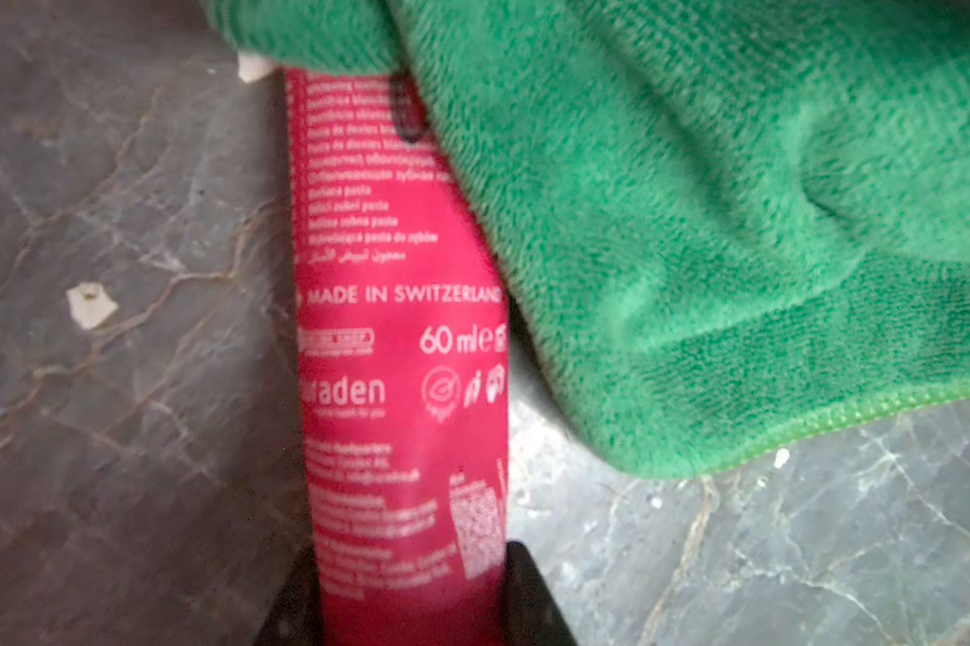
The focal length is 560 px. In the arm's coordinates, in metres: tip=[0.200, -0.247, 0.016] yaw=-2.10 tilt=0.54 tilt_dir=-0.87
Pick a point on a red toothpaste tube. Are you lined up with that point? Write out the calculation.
Red toothpaste tube: at (398, 286)
Spot straight below the gripper: (414, 572)
Error right in the picture ≈ -0.006 m
Error up in the picture ≈ 0.046 m
Picture right, in the arm's axes = (cos(yaw), sin(yaw)) = (cos(-2.10), sin(-2.10)) = (-0.505, -0.863)
Picture up, in the arm's axes = (-sin(yaw), cos(yaw)) = (0.863, -0.505)
Move = error right * picture right + error up * picture up = -0.006 * (-0.505, -0.863) + 0.046 * (0.863, -0.505) = (0.043, -0.018) m
New position = tip + move = (0.200, -0.247) + (0.043, -0.018) = (0.243, -0.265) m
Length of the move = sqrt(0.043^2 + (-0.018)^2) = 0.047 m
Lined up (within 0.02 m)? 0.047 >= 0.02, so no
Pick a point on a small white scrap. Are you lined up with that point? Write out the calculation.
Small white scrap: at (88, 296)
Spot straight below the gripper: (414, 572)
Error right in the picture ≈ -0.054 m
Error up in the picture ≈ 0.045 m
Picture right, in the arm's axes = (cos(yaw), sin(yaw)) = (cos(-2.10), sin(-2.10)) = (-0.505, -0.863)
Picture up, in the arm's axes = (-sin(yaw), cos(yaw)) = (0.863, -0.505)
Move = error right * picture right + error up * picture up = -0.054 * (-0.505, -0.863) + 0.045 * (0.863, -0.505) = (0.066, 0.024) m
New position = tip + move = (0.200, -0.247) + (0.066, 0.024) = (0.266, -0.223) m
Length of the move = sqrt(0.066^2 + 0.024^2) = 0.070 m
Lined up (within 0.02 m)? 0.070 >= 0.02, so no
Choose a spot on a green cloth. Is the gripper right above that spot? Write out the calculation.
Green cloth: at (814, 193)
Spot straight below the gripper: (414, 572)
Error right in the picture ≈ 0.055 m
Error up in the picture ≈ 0.059 m
Picture right, in the arm's axes = (cos(yaw), sin(yaw)) = (cos(-2.10), sin(-2.10)) = (-0.505, -0.863)
Picture up, in the arm's axes = (-sin(yaw), cos(yaw)) = (0.863, -0.505)
Move = error right * picture right + error up * picture up = 0.055 * (-0.505, -0.863) + 0.059 * (0.863, -0.505) = (0.023, -0.077) m
New position = tip + move = (0.200, -0.247) + (0.023, -0.077) = (0.223, -0.324) m
Length of the move = sqrt(0.023^2 + (-0.077)^2) = 0.080 m
Lined up (within 0.02 m)? 0.080 >= 0.02, so no
